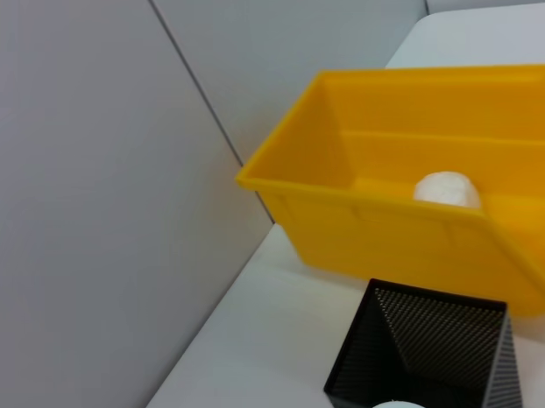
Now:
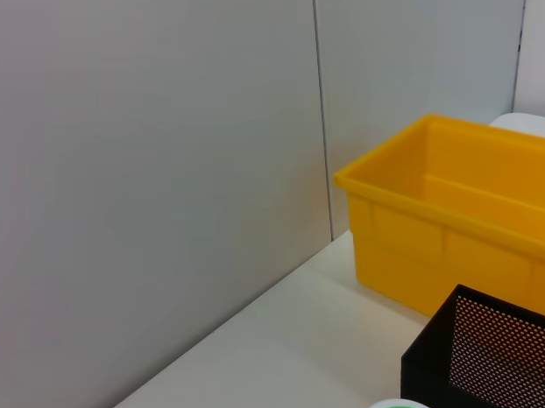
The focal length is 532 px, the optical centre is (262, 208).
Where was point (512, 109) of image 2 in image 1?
[427, 10]
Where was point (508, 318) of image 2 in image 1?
[428, 301]
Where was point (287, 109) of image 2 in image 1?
[168, 121]
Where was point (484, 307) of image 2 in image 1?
[403, 295]
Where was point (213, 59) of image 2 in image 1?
[56, 111]
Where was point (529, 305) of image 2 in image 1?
[459, 261]
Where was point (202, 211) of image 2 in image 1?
[113, 261]
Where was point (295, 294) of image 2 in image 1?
[247, 296]
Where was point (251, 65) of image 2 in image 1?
[105, 97]
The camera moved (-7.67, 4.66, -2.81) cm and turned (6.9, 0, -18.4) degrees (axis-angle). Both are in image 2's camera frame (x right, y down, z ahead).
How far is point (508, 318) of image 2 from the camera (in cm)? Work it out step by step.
Same point in image 1: (428, 301)
Lens distortion: small
With the camera's turn undone = (428, 301) rotated by (-6.9, 0, 18.4) degrees = (384, 418)
Parallax in x = 384 - 508 = -124 px
Pixels from centre = 384 - 262 = 122 px
Depth = (focal length * move right - pixels from centre * move ahead) / parallax = (532 * (-7.67) - 122 * (-2.81)) / (-124) = (-4080.44 - (-342.82)) / (-124) = -3737.62 / (-124) = 30.1 cm
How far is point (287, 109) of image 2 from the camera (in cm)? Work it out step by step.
Same point in image 1: (168, 121)
Lens distortion: small
With the camera's turn undone = (168, 121) rotated by (-6.9, 0, 18.4) degrees = (191, 160)
Parallax in x = 191 - 287 = -96 px
Pixels from centre = 191 - 262 = -71 px
Depth = (focal length * move right - pixels from centre * move ahead) / parallax = (532 * (-7.67) - (-71) * (-2.81)) / (-96) = (-4080.44 - 199.51) / (-96) = -4279.95 / (-96) = 44.6 cm
